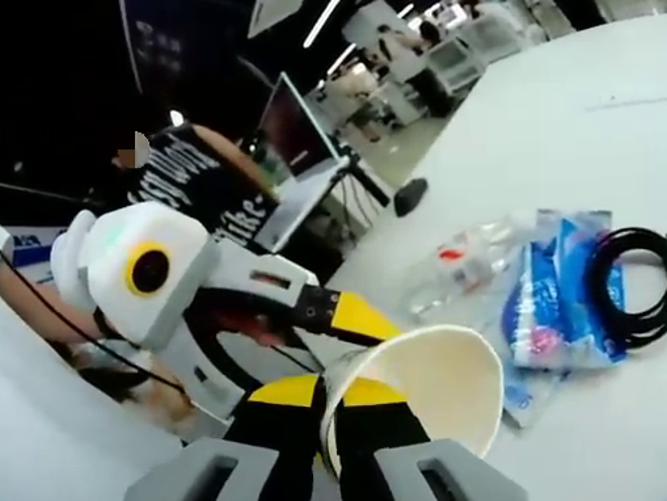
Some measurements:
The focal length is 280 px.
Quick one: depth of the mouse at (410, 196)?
21 in
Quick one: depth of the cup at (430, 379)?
5 in
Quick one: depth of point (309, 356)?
18 in
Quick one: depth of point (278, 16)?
92 in
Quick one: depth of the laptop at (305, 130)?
23 in
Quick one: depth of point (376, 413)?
3 in
